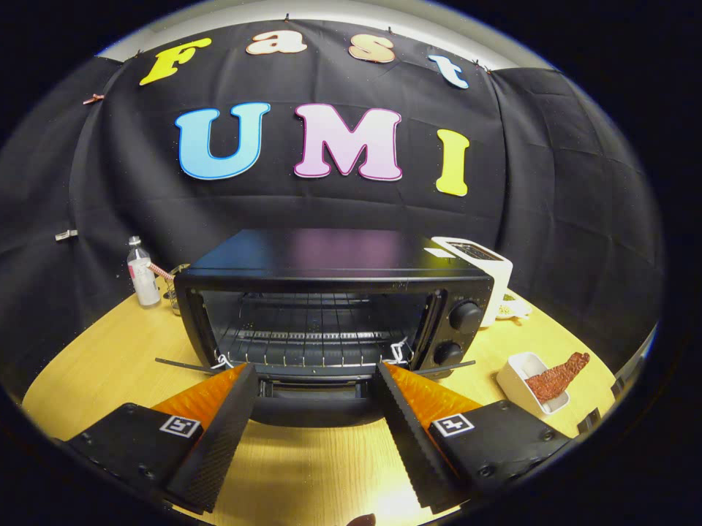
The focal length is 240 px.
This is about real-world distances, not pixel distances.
1. How much is the distance from the point at 453,200 to the point at 202,395?
Just about 0.964m.
2. Distance of the point at 269,227 from the lens?
0.728m.
3. State how much farther from the camera the point at 453,200 is than the point at 219,415.
About 0.775m further away.
4. is the camera less than 0.2m away from the point at 168,313
(Y/N)
N
5. How far away from the viewer does the point at 400,150 sit?
Approximately 0.736m.
6. Tell me the distance from the camera to the point at 470,414.
About 0.068m from the camera.
